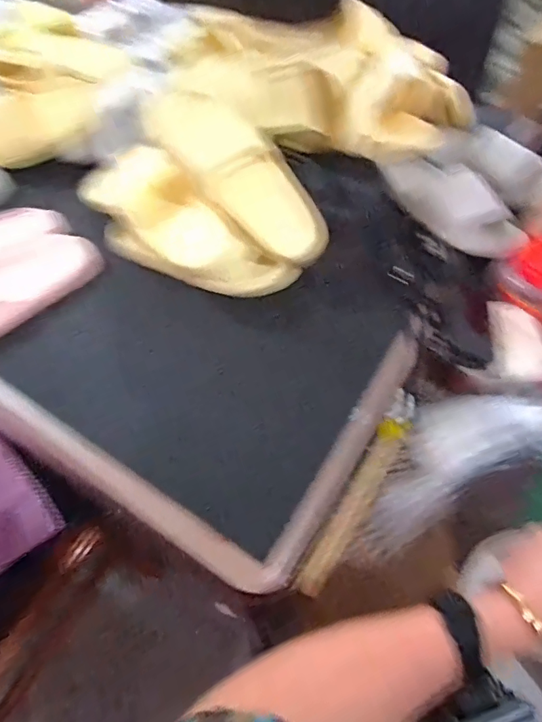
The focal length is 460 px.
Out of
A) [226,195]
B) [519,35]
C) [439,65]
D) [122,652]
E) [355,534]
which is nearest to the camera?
[355,534]

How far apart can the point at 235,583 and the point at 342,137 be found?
1.860 feet

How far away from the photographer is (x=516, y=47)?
1.912 meters

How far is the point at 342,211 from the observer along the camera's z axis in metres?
0.582

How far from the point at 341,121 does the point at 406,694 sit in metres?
0.632

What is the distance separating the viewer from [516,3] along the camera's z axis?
1.796m

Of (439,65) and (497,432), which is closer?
(497,432)

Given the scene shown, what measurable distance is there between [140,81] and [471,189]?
528mm

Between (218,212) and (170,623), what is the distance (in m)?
0.943

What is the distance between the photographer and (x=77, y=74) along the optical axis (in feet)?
2.599

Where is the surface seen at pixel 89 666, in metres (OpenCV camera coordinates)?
(-0.365, 0.614, 1.015)

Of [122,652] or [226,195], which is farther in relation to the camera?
[122,652]

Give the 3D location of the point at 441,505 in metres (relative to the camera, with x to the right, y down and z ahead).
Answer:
(0.185, 0.155, 0.508)

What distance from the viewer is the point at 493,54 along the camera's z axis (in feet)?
6.375

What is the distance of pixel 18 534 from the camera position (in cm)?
70.7

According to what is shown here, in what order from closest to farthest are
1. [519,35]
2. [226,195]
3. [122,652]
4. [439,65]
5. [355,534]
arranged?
[355,534] < [226,195] < [439,65] < [122,652] < [519,35]

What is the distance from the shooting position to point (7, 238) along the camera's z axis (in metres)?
0.601

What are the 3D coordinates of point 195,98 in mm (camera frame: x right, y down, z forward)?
(-87, -307, 515)

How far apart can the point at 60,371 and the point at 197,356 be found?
6.11 inches

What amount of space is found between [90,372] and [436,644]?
0.428 m

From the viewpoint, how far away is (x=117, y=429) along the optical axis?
54.1 cm

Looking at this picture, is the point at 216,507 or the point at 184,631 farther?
the point at 184,631

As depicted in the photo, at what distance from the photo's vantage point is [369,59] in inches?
23.99
